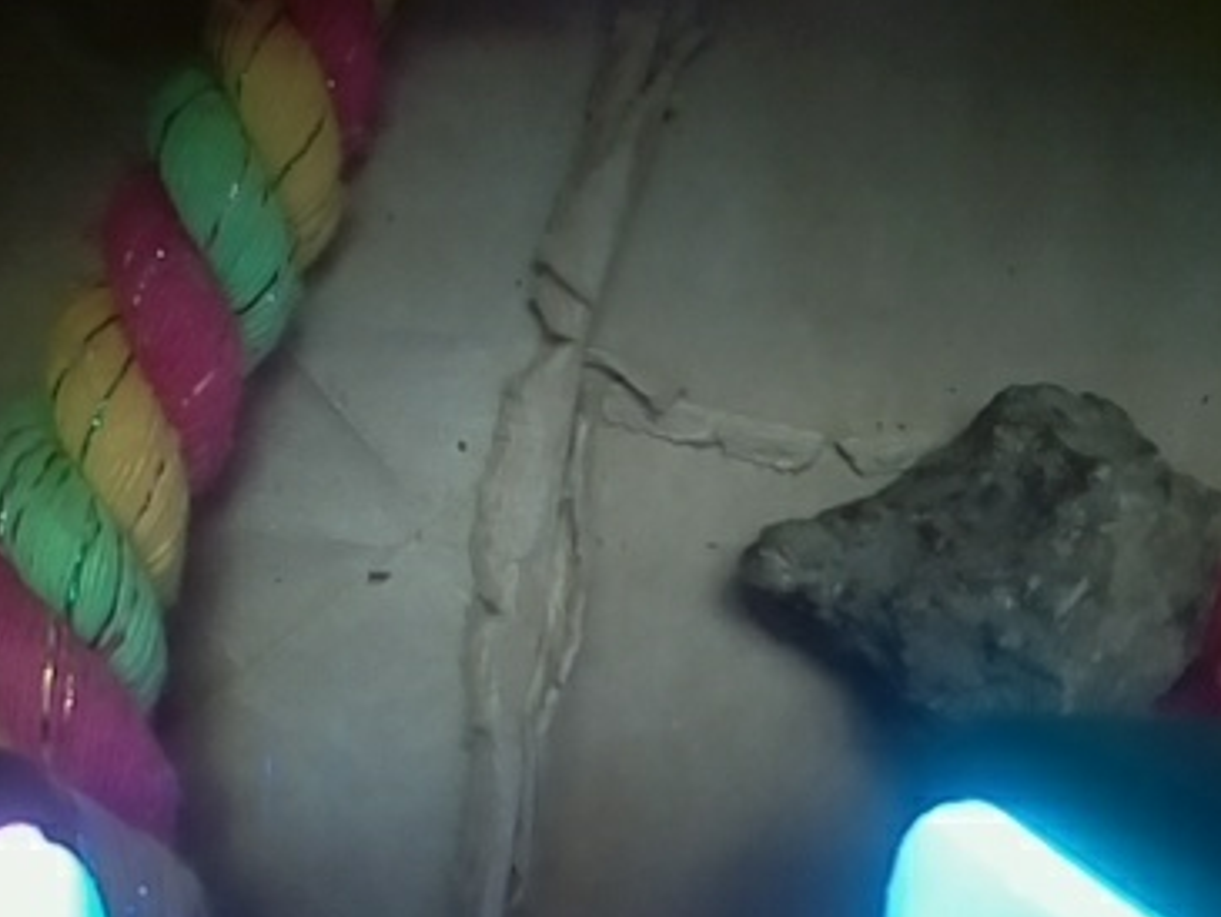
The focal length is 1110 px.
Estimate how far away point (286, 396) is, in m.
0.115
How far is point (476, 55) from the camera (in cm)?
11.9
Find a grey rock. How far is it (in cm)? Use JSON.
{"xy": [1035, 570], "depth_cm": 9.0}
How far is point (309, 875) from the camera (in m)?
0.110
